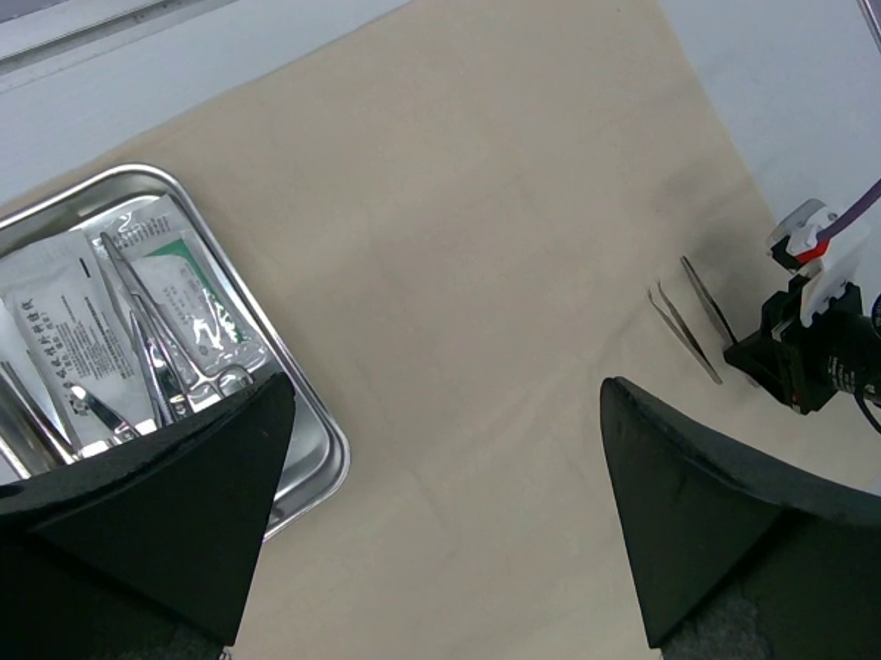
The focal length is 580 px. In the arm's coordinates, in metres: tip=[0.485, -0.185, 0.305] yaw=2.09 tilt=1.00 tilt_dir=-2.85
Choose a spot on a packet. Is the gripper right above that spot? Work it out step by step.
Packet: pixel (53, 291)
Going straight down, the gripper lands at: (338, 374)
Gap right in the picture ≈ -0.176 m
Gap up in the picture ≈ 0.050 m
Picture right, in the arm's axes = (cos(yaw), sin(yaw)) = (cos(2.09), sin(2.09)) = (-0.496, 0.868)
Picture up, in the arm's axes = (-sin(yaw), cos(yaw)) = (-0.868, -0.496)
Move = gap right × picture right + gap up × picture up = -0.176 × (-0.496, 0.868) + 0.050 × (-0.868, -0.496) = (0.044, -0.178) m
Target = tip + move = (0.485, -0.185) + (0.044, -0.178) = (0.529, -0.363) m
Distance to move = √(0.044² + (-0.178)²) = 0.183 m
Lined up (within 0.02 m)? 0.183 ≥ 0.02, so no
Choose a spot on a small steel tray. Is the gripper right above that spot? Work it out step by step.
Small steel tray: pixel (318, 453)
Going straight down, the gripper lands at: (338, 374)
Gap right in the picture ≈ -0.014 m
Gap up in the picture ≈ -0.054 m
Picture right, in the arm's axes = (cos(yaw), sin(yaw)) = (cos(2.09), sin(2.09)) = (-0.496, 0.868)
Picture up, in the arm's axes = (-sin(yaw), cos(yaw)) = (-0.868, -0.496)
Move = gap right × picture right + gap up × picture up = -0.014 × (-0.496, 0.868) + (-0.054) × (-0.868, -0.496) = (0.054, 0.015) m
Target = tip + move = (0.485, -0.185) + (0.054, 0.015) = (0.539, -0.170) m
Distance to move = √(0.054² + 0.015²) = 0.056 m
Lined up (within 0.02 m)? 0.056 ≥ 0.02, so no
